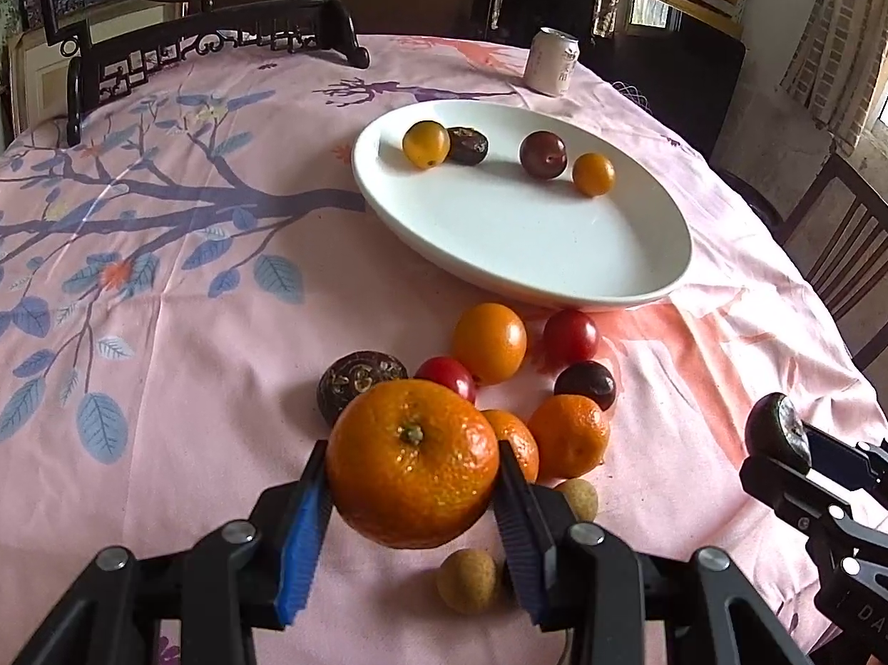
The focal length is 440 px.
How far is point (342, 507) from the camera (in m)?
0.10
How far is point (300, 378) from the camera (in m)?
0.20
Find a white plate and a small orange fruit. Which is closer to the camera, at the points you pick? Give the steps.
White plate: at (523, 238), depth ≈ 28.1 cm
Small orange fruit: at (412, 453), depth ≈ 9.7 cm
Depths: 9.7 < 28.1
Closer: small orange fruit
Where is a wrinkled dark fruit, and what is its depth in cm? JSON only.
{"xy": [587, 379], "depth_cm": 19.4}
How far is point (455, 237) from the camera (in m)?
0.27
